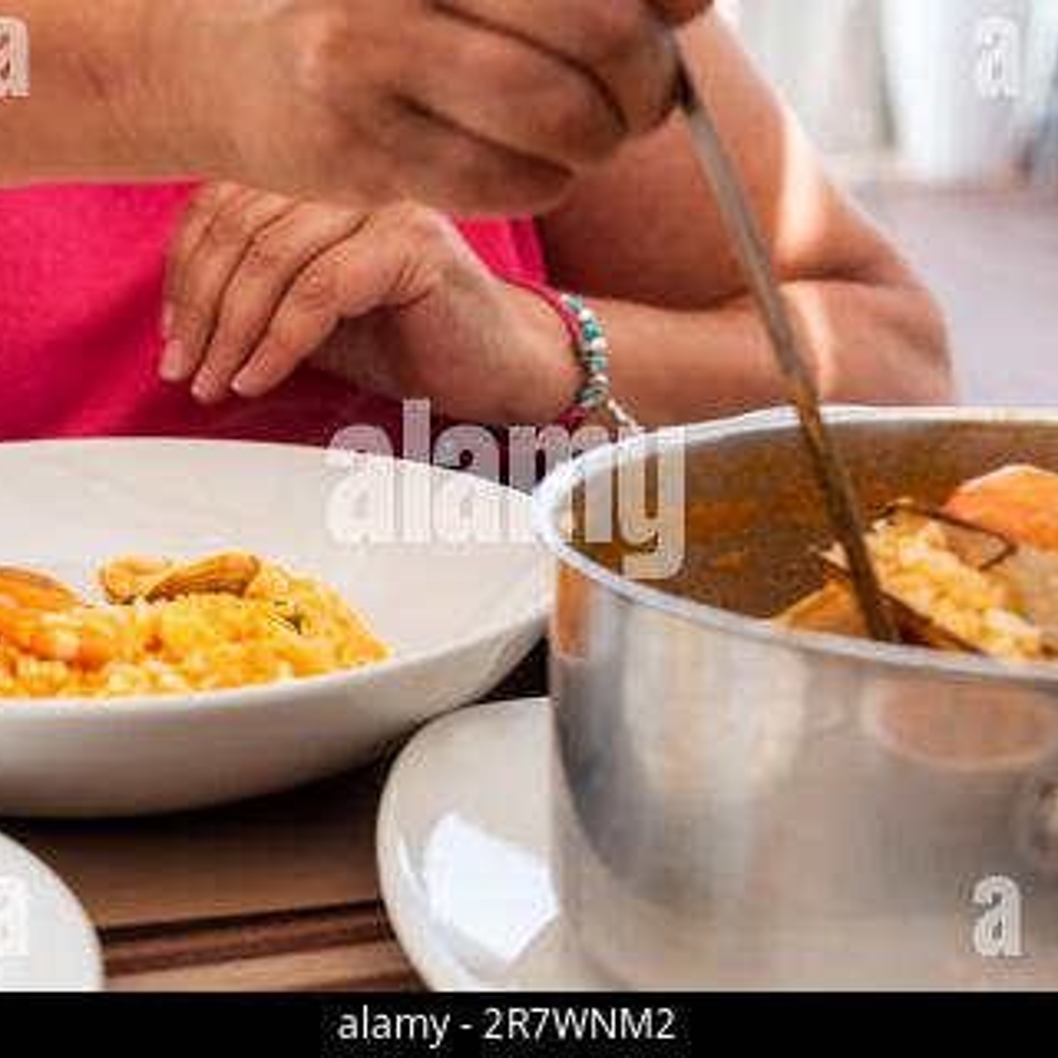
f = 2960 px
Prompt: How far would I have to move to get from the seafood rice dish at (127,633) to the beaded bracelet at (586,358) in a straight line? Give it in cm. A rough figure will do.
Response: 39 cm or so.

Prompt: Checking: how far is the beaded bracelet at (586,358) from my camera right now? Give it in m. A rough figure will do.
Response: It's about 1.15 m away.

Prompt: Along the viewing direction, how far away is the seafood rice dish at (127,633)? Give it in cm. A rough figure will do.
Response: About 80 cm.

